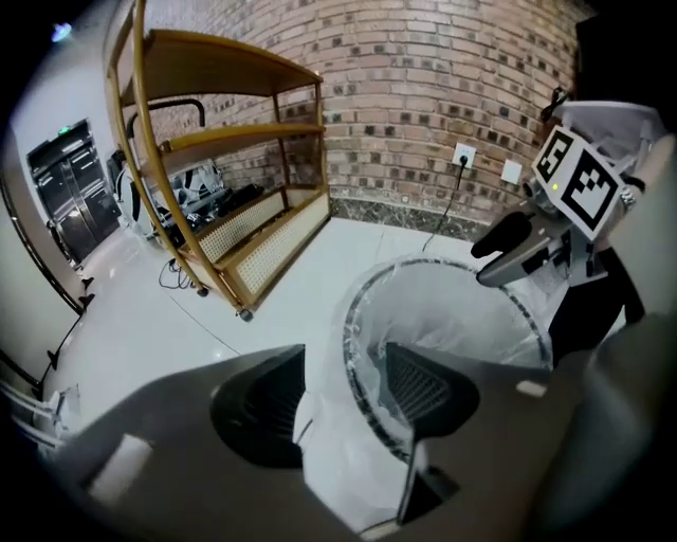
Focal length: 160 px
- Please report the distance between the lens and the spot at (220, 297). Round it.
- 49 cm
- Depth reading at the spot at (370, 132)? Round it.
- 57 cm
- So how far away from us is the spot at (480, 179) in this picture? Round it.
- 52 cm
